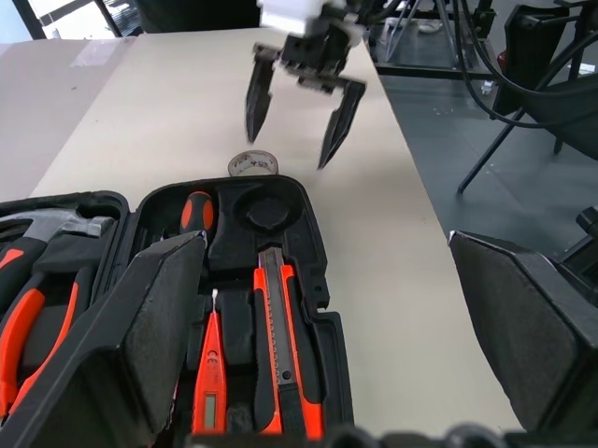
* **the utility knife near <278, 328> camera range:** 9 in
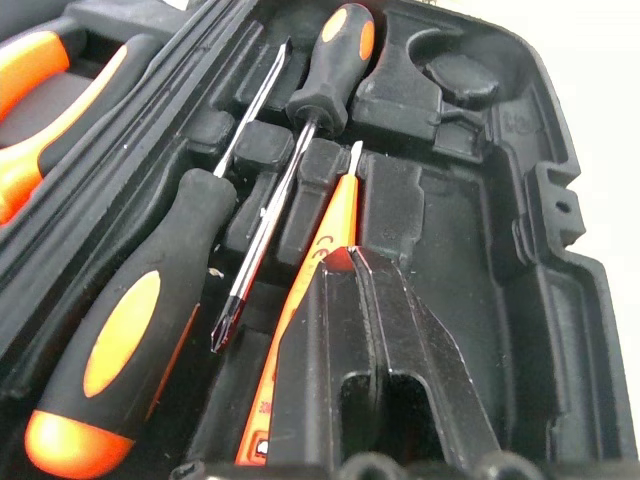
* **the point at <625, 235> camera range:** 6 in
